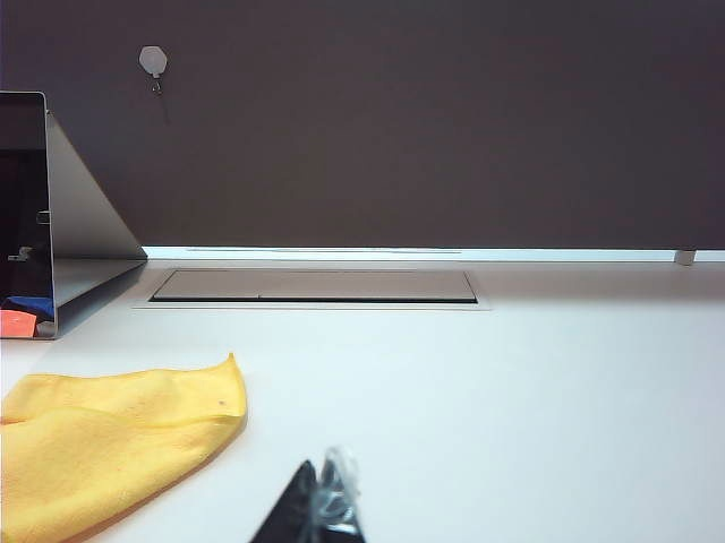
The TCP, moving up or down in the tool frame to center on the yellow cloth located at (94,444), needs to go 7.4 in down.
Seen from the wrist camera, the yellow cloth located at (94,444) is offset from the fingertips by 6.8 in to the left.
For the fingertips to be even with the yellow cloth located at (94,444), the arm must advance 6.3 in.
